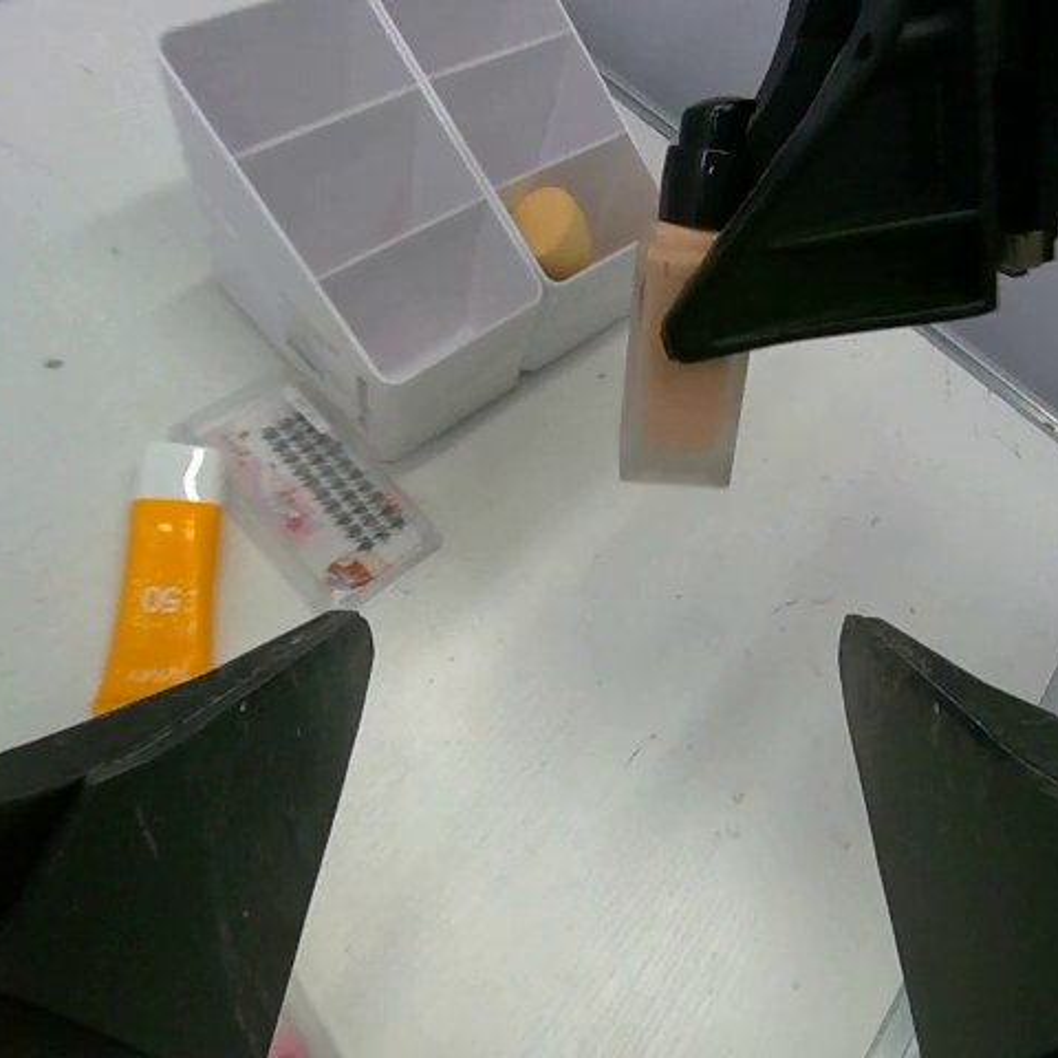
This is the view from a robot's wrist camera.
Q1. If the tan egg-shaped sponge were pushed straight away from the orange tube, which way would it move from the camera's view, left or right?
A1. right

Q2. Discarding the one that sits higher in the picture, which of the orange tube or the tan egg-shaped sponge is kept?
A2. the orange tube

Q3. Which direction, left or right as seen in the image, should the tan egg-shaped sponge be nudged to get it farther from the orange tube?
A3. right

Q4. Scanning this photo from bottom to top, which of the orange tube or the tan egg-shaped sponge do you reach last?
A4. the tan egg-shaped sponge

